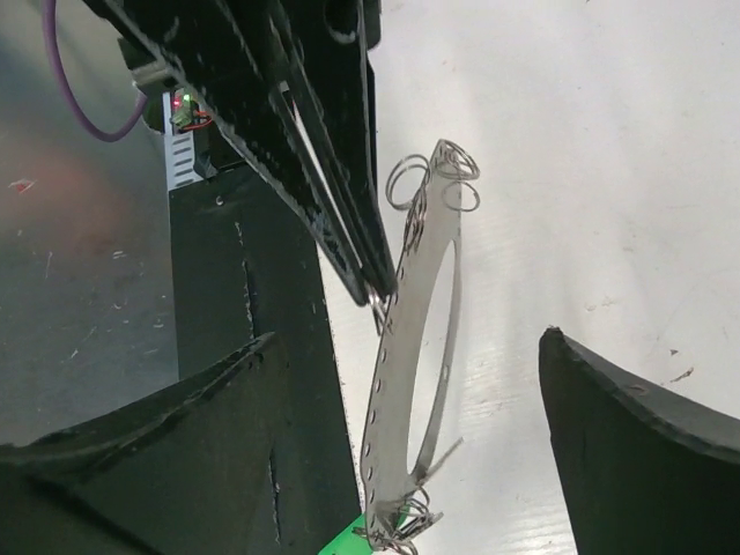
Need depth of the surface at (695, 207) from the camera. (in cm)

Around 34 centimetres.

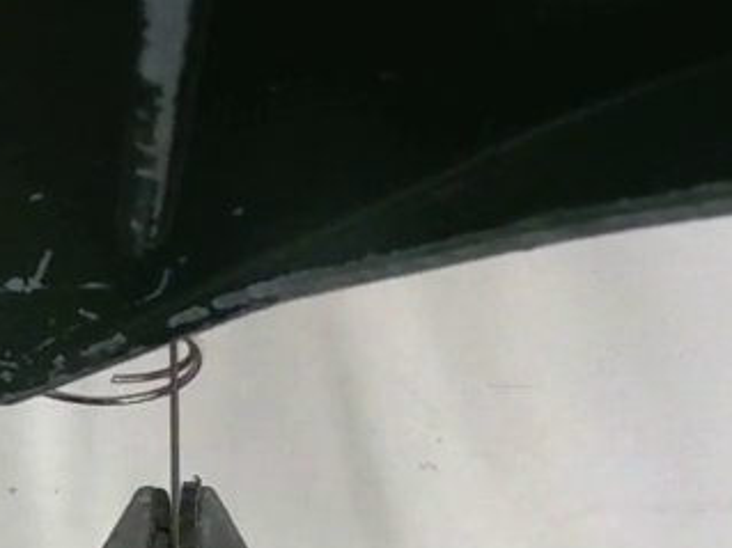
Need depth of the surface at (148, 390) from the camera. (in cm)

Around 34 centimetres.

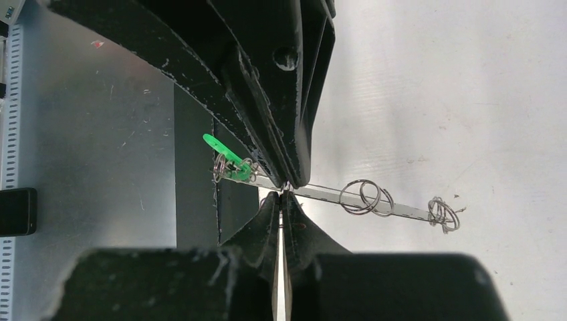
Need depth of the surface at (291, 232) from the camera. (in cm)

Around 9 centimetres.

